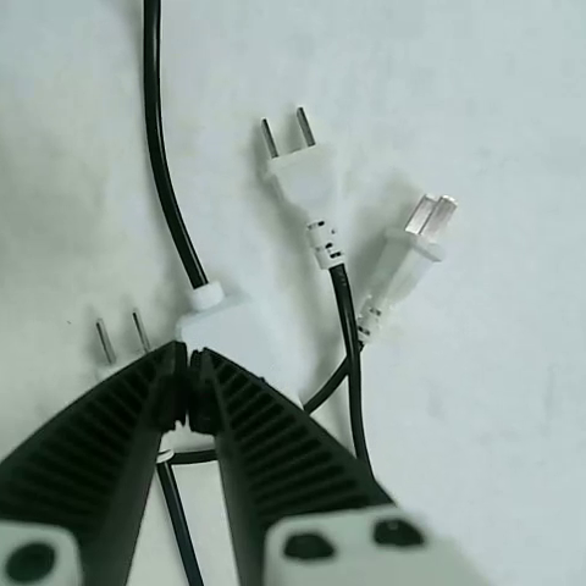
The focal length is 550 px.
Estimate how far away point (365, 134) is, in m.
0.191
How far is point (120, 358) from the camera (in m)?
0.194
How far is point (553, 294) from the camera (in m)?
0.202
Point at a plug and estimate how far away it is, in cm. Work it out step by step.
Position in the image: (412, 249)
Endpoints: (363, 302), (455, 201)
Size in the image = √((455 - 363)² + (302 - 201)²) = 137 px
Actual size ≈ 4.6 cm
Distance = focal length · actual size / size in the image = 550 · 4.6 / 137 = 18.5 cm
